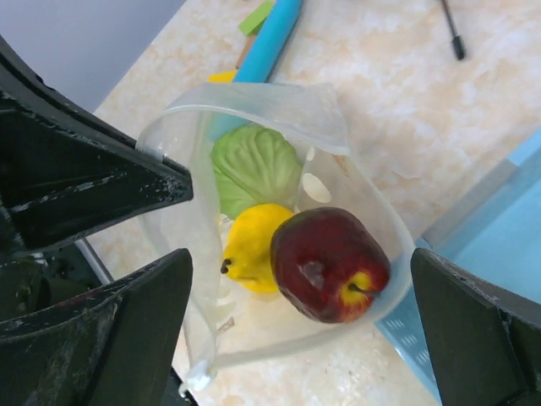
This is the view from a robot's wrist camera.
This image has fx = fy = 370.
In the real world, how wide is the dark red apple at (330, 260)? Don't use digits.
Answer: Eight centimetres
Find the distance between the dark red apple at (330, 260) and the camera. Don't use digits.
Answer: Twenty-two centimetres
